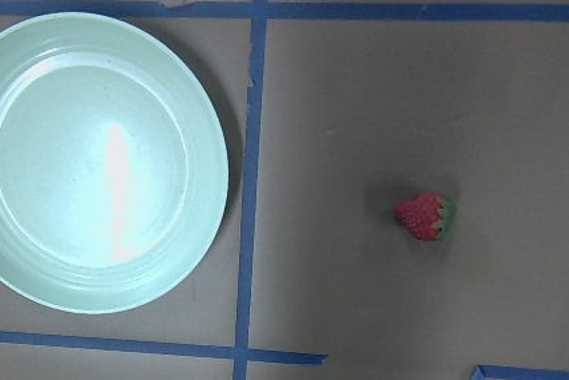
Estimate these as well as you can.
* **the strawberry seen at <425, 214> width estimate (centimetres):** 3.4
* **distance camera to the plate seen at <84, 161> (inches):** 16.8
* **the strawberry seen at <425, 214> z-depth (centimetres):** 39.2
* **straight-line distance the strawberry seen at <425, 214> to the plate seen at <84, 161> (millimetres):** 226
